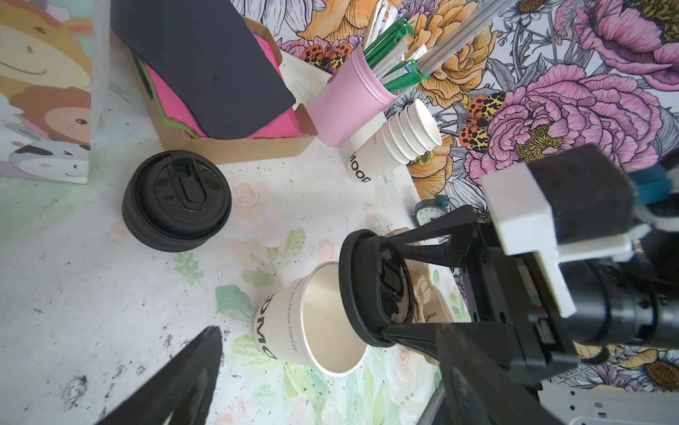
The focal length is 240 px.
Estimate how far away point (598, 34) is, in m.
0.537
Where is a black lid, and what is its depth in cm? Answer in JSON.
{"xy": [178, 193], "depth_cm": 21.1}
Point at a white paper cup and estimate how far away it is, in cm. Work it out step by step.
Location: (373, 160)
Edge pixels: (348, 172), (389, 147)
Apparent size = √((389 − 348)² + (172 − 147)²) = 48 px
Physical size ≈ 10.0 cm
Distance from the camera = focal length × physical size / apparent size = 240 × 10.0 / 48 = 50.0 cm
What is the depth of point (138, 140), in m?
0.248
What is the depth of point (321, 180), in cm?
42.4
